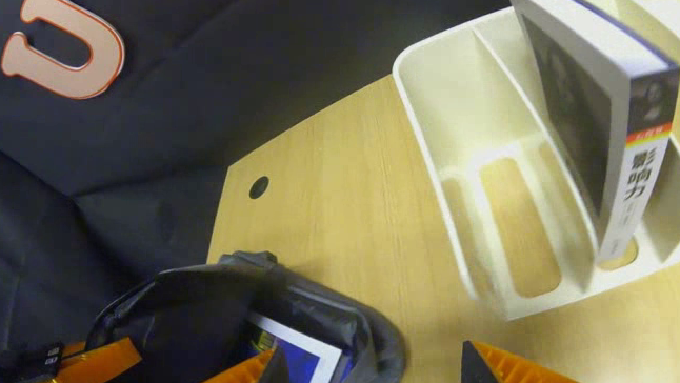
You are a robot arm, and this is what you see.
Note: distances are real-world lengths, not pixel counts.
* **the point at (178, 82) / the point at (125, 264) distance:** 698 mm
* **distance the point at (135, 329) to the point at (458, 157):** 416 mm
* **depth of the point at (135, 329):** 270 mm
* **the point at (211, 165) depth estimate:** 815 mm
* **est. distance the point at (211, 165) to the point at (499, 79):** 712 mm
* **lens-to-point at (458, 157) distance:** 376 mm
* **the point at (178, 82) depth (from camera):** 571 mm
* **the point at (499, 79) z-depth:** 299 mm
